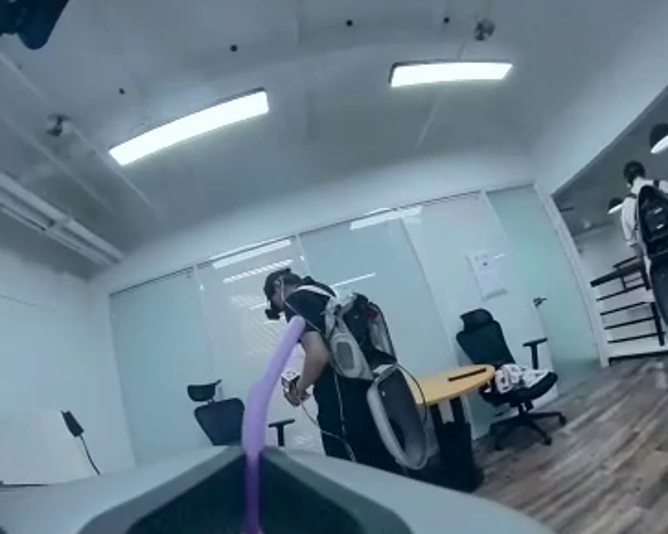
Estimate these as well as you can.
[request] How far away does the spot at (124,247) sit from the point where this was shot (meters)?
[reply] Approx. 2.593 meters
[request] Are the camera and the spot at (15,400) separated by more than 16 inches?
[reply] Yes
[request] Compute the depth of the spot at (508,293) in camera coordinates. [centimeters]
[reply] Approx. 280.3 centimeters
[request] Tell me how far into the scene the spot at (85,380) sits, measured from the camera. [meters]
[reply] Approx. 1.772 meters
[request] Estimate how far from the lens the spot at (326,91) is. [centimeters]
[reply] Approx. 278.0 centimeters
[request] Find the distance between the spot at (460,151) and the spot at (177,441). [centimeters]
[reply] Approx. 450.3 centimeters
